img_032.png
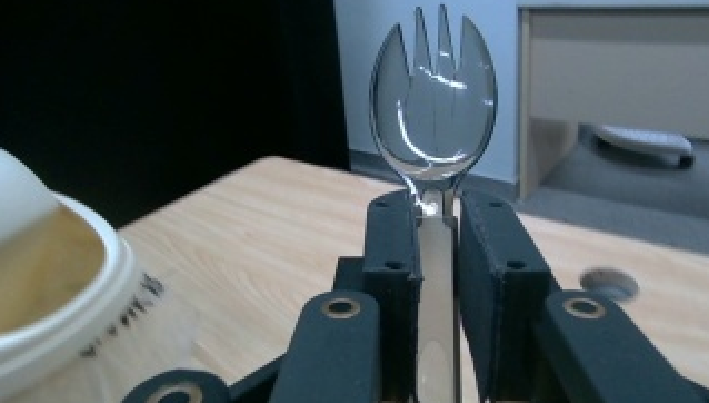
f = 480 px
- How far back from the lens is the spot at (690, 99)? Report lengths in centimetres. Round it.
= 122
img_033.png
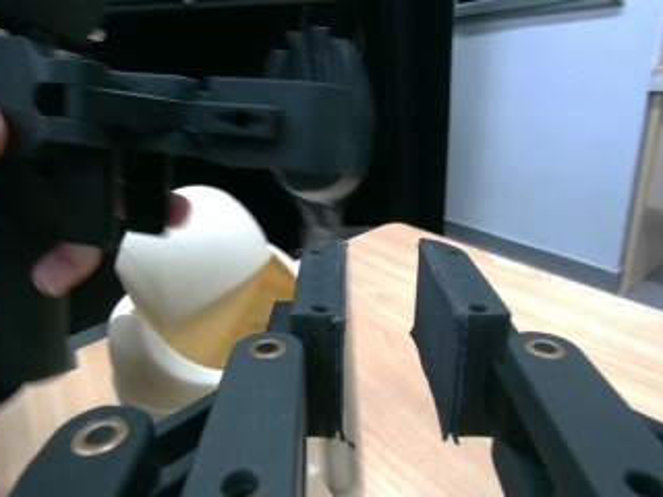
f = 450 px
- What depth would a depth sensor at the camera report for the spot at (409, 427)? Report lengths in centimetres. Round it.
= 37
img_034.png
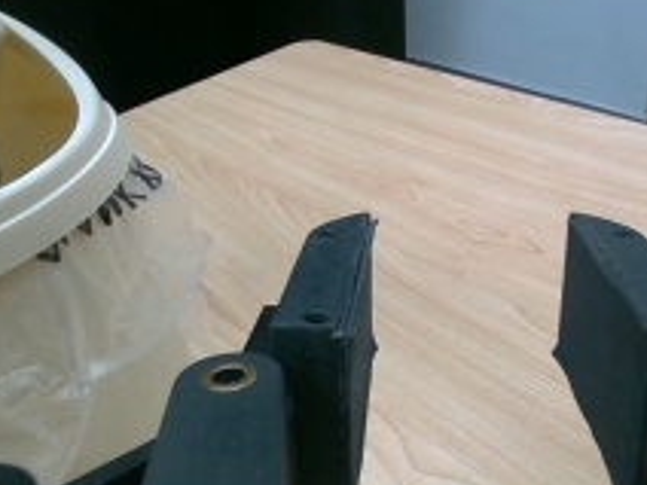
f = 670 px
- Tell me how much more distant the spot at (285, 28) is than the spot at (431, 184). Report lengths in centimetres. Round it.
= 129
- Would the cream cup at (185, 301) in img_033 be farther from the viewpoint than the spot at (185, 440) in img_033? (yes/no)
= Yes.
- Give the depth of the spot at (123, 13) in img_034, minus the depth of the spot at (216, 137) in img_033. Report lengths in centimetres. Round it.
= 133
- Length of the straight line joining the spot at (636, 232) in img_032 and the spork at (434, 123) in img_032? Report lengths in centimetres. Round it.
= 157
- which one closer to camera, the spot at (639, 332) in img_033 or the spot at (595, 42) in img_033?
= spot at (639, 332) in img_033
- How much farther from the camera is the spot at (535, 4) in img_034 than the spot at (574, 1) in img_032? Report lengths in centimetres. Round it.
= 31
